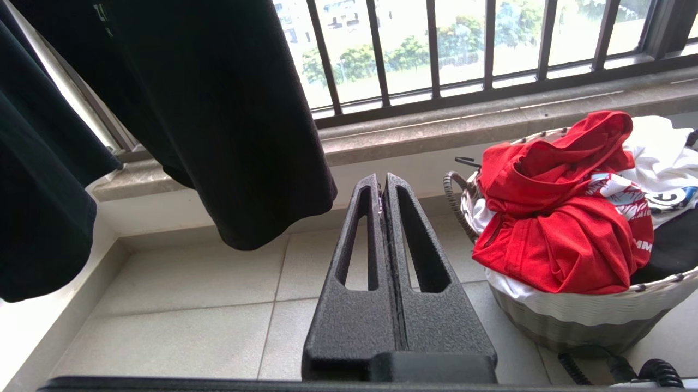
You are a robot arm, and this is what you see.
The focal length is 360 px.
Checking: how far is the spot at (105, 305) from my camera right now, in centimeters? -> 109.3
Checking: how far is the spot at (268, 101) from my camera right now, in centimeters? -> 30.6
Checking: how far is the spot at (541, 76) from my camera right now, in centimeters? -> 86.1
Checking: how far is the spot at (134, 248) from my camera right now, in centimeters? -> 122.6
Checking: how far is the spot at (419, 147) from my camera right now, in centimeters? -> 89.3
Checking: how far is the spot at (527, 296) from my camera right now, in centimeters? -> 45.4
